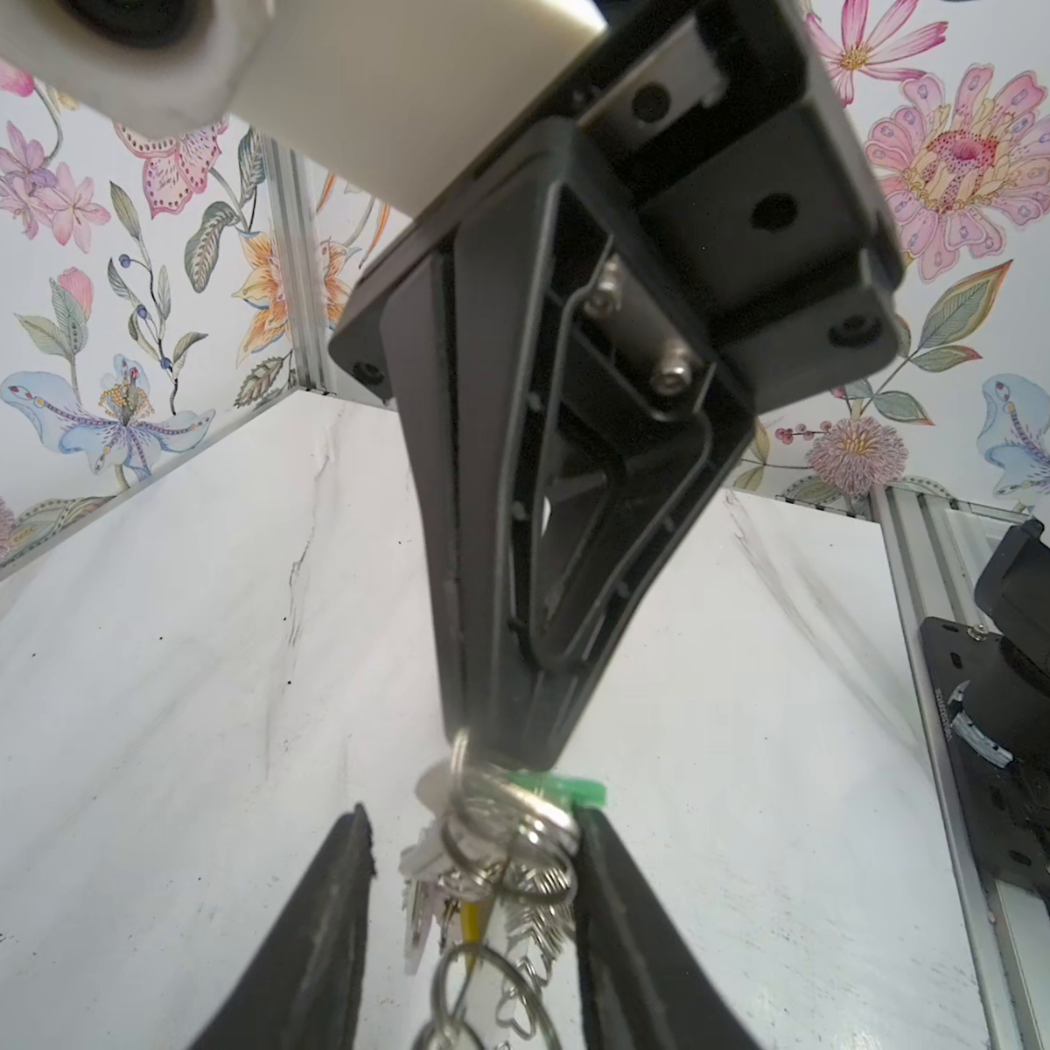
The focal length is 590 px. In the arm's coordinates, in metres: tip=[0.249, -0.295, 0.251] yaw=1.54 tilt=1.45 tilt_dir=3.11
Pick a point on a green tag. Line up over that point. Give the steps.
Green tag: pixel (564, 789)
Going straight down, the gripper lands at: (466, 850)
Error right in the image: about 0.015 m
Error up in the image: about 0.003 m
Image right, in the arm's axes = (cos(yaw), sin(yaw)) = (cos(1.54), sin(1.54)) = (0.031, 1.000)
Image up, in the arm's axes = (-sin(yaw), cos(yaw)) = (-1.000, 0.031)
Move = error right * image right + error up * image up = 0.015 * (0.031, 1.000) + 0.003 * (-1.000, 0.031) = (-0.003, 0.015) m
Target = tip + move = (0.249, -0.295) + (-0.003, 0.015) = (0.246, -0.280) m
Length of the move = sqrt((-0.003)^2 + 0.015^2) = 0.015 m
Lined up to begin with (within 0.02 m)? 0.015 < 0.02, so yes
